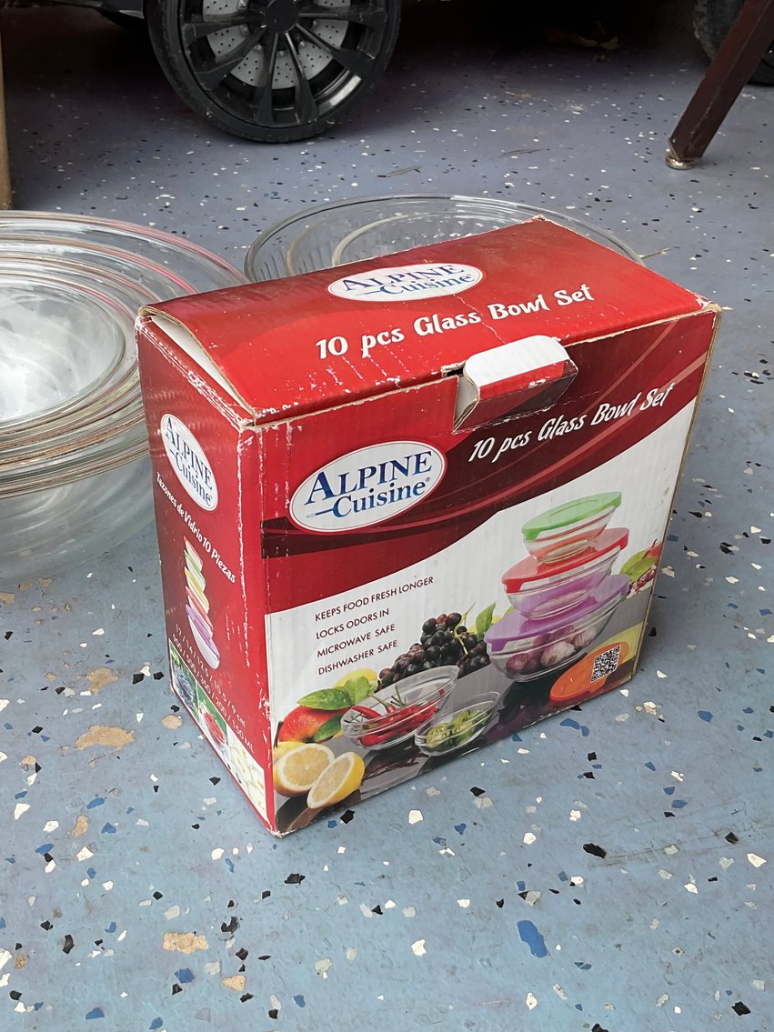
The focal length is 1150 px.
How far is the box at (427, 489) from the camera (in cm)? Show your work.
Edge pixels: (412, 249), (412, 780)
Actual size ≈ 21.0 cm
Apparent size = 780 − 249 = 531 px
Distance = focal length × actual size / apparent size = 1150 × 21.0 / 531 = 45.5 cm
